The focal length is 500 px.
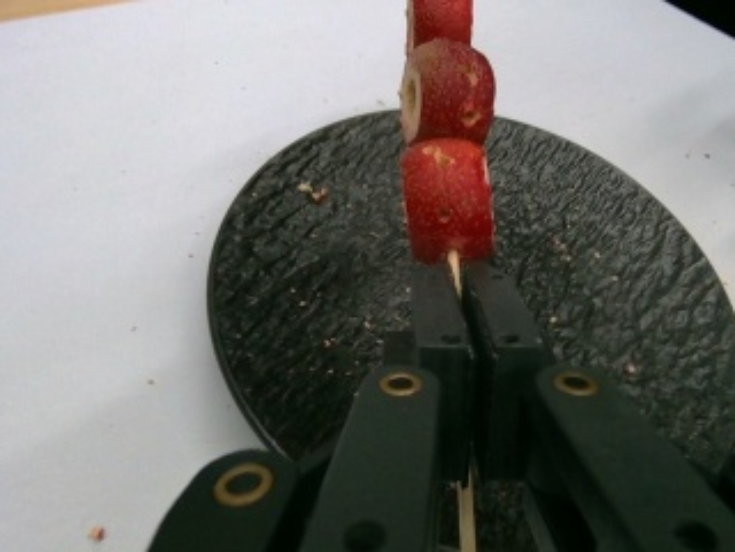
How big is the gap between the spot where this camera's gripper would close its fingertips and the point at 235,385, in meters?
0.077

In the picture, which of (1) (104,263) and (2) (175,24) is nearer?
(1) (104,263)

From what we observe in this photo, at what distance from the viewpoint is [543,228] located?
22.8cm

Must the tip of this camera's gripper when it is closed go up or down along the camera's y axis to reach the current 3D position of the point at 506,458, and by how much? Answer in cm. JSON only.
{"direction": "down", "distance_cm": 2.3}

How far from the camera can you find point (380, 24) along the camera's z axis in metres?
0.353

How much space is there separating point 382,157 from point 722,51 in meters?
0.359

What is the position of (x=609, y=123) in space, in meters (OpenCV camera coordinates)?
(0.157, -0.099, 0.309)

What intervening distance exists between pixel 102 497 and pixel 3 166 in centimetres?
16.2

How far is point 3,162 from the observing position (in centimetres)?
23.3

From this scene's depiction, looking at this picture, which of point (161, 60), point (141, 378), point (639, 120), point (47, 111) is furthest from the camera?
point (639, 120)

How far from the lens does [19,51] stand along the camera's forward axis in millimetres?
284

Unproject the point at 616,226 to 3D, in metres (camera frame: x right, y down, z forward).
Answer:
(0.118, -0.023, 0.226)

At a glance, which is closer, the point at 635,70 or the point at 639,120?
the point at 639,120

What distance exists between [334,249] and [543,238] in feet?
0.319

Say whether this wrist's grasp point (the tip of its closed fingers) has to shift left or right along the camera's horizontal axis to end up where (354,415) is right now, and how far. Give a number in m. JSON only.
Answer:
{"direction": "left", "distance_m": 0.020}

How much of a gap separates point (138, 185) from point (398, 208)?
0.119 metres

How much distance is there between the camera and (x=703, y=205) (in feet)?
0.881

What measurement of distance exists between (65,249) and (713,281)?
0.270m

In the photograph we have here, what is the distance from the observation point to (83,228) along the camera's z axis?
0.705ft

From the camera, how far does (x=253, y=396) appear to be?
154 millimetres

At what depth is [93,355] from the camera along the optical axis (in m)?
0.181

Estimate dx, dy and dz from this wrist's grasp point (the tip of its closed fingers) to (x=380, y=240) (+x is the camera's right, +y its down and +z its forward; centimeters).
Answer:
(-1.3, -2.2, 10.2)

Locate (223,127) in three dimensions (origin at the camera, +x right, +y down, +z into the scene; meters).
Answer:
(-0.074, -0.077, 0.264)

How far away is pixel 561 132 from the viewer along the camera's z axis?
297 millimetres

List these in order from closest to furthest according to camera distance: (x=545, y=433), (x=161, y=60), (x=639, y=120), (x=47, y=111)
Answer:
(x=545, y=433), (x=47, y=111), (x=161, y=60), (x=639, y=120)

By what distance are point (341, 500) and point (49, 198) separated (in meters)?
0.225

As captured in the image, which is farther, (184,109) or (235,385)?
(184,109)
